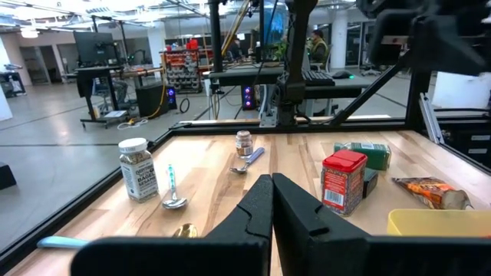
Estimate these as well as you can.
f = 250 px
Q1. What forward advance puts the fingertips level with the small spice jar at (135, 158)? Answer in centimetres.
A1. Approx. 29 centimetres.

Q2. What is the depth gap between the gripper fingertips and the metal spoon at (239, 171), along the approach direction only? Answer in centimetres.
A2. About 37 centimetres.

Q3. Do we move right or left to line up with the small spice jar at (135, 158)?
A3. The answer is left.

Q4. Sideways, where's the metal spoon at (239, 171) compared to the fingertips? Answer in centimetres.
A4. Around 3 centimetres left.

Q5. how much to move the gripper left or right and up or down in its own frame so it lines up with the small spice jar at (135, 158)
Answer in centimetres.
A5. It's 20 centimetres left and 12 centimetres down in the gripper's frame.

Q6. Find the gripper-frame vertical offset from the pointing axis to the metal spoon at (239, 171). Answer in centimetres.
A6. For the arm to point straight at the metal spoon at (239, 171), its up/down shift in the gripper frame is 18 centimetres down.

